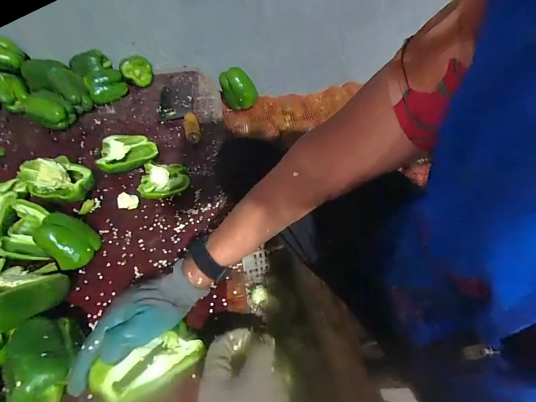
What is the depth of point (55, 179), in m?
0.461
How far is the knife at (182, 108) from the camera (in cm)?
64.3
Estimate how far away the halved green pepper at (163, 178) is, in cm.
50.7
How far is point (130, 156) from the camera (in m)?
0.524
